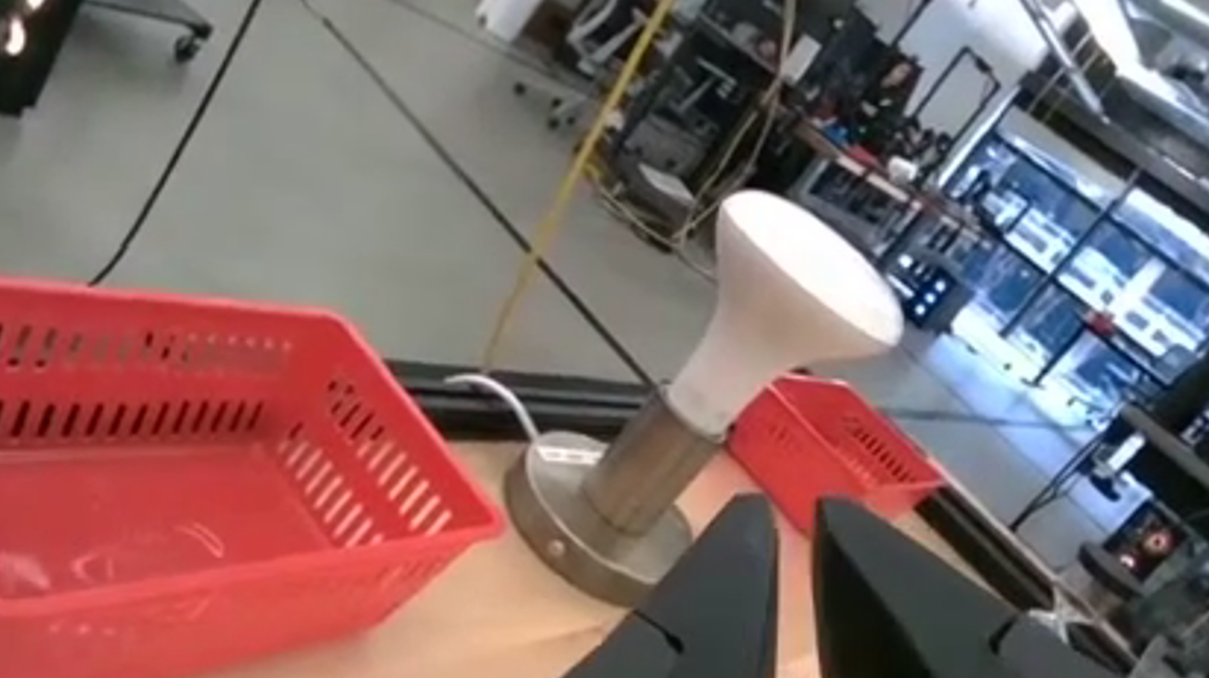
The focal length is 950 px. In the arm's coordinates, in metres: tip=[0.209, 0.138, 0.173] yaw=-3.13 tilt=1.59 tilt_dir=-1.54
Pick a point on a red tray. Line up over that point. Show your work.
Red tray: pixel (156, 494)
Spot straight below the gripper: below the image
Gap right in the image: about -0.105 m
Gap up in the image: about 0.172 m
Image right, in the arm's axes = (cos(yaw), sin(yaw)) = (cos(-3.13), sin(-3.13)) = (-1.000, -0.012)
Image up, in the arm's axes = (-sin(yaw), cos(yaw)) = (0.012, -1.000)
Move = gap right * image right + gap up * image up = -0.105 * (-1.000, -0.012) + 0.172 * (0.012, -1.000) = (0.107, -0.171) m
New position = tip + move = (0.209, 0.138) + (0.107, -0.171) = (0.316, -0.033) m
Distance to move = sqrt(0.107^2 + (-0.171)^2) = 0.202 m
Lined up already (within 0.02 m)? 0.202 >= 0.02, so no
